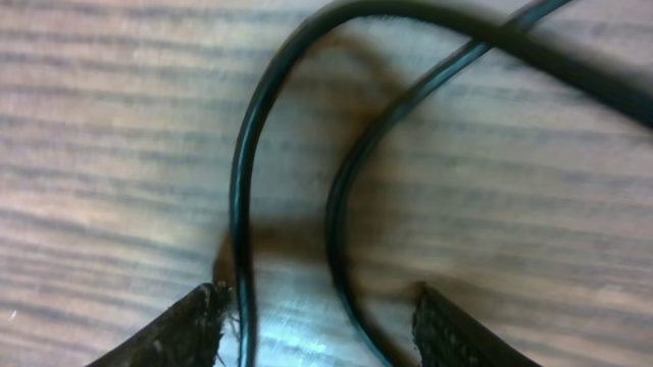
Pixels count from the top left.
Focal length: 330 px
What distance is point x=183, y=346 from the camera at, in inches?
2.7 in
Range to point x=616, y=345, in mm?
96 mm
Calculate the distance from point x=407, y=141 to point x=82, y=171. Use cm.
9.2 cm
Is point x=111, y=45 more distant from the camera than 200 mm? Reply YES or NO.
NO
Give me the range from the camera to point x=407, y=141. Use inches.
3.4 in
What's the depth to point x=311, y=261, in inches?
3.8 in
